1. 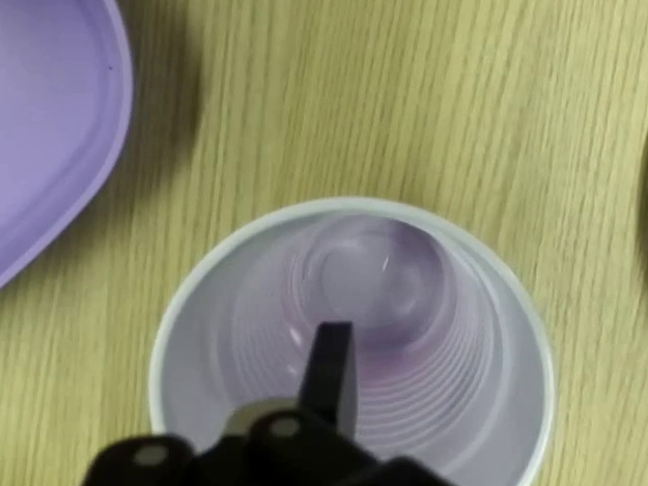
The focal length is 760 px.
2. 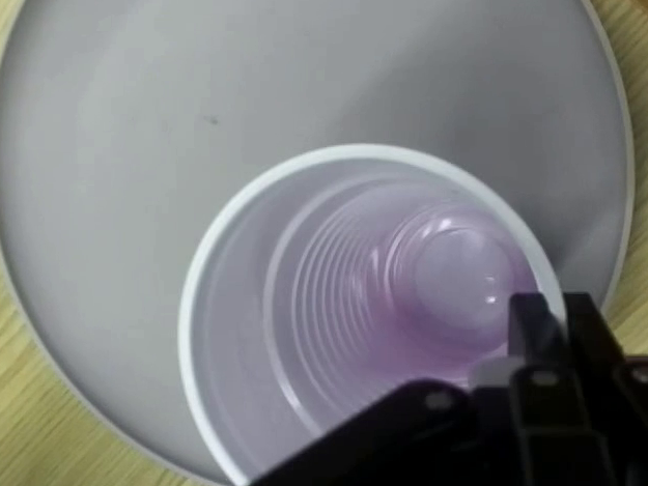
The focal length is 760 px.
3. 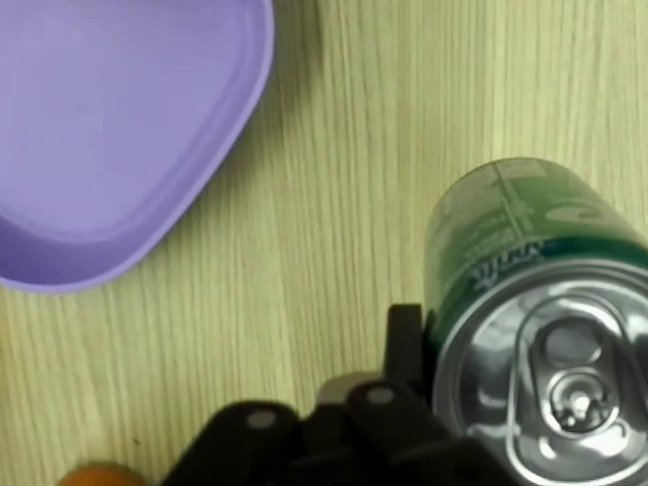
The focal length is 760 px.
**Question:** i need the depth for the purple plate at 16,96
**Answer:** approx. 0.348 m

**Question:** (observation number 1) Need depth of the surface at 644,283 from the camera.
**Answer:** approx. 0.282 m

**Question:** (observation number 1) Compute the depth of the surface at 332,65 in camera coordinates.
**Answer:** approx. 0.279 m

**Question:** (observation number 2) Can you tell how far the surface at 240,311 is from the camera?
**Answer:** approx. 0.191 m

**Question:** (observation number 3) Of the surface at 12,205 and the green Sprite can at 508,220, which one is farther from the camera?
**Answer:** the surface at 12,205

